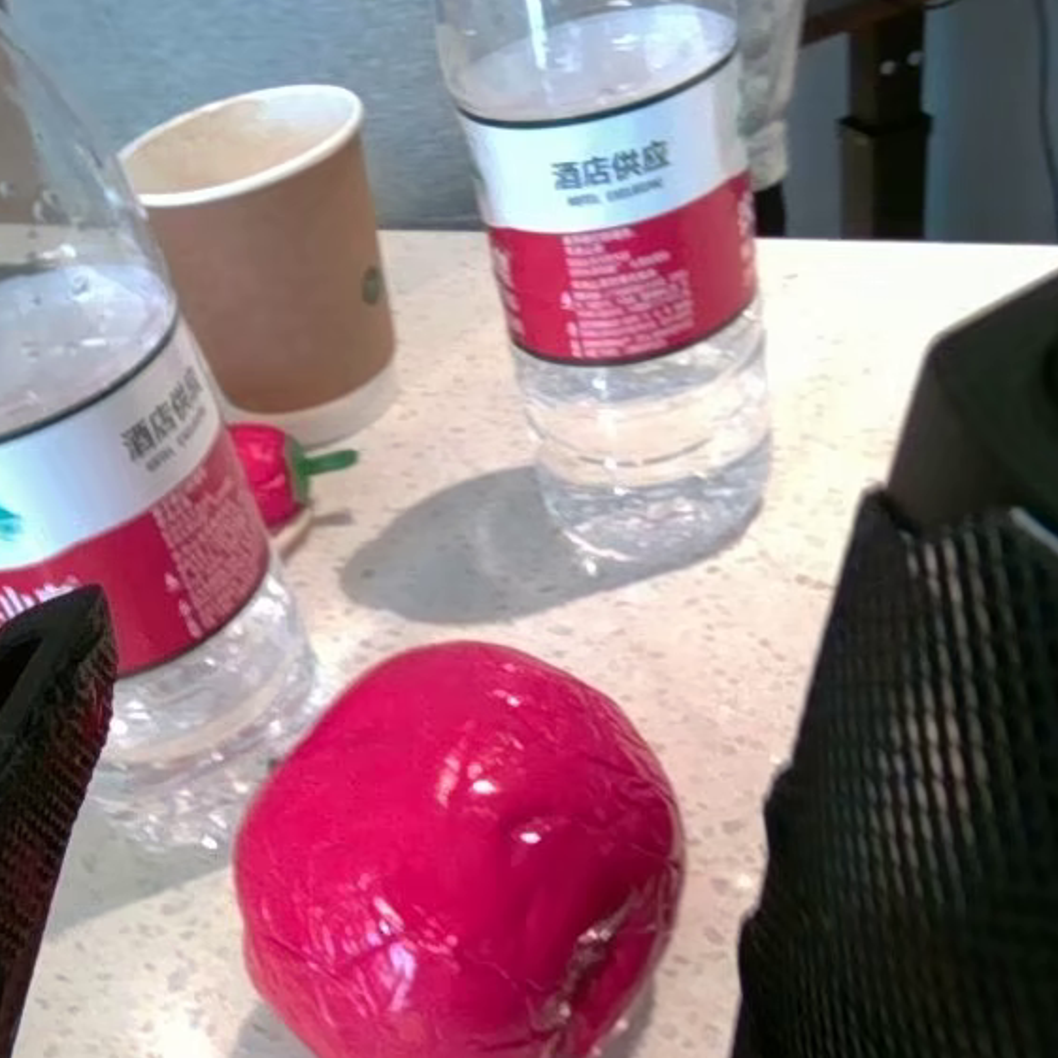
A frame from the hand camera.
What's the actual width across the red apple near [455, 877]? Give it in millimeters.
about 72 millimeters
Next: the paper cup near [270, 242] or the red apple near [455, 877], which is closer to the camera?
the red apple
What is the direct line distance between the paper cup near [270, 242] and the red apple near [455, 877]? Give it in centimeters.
about 24 centimeters
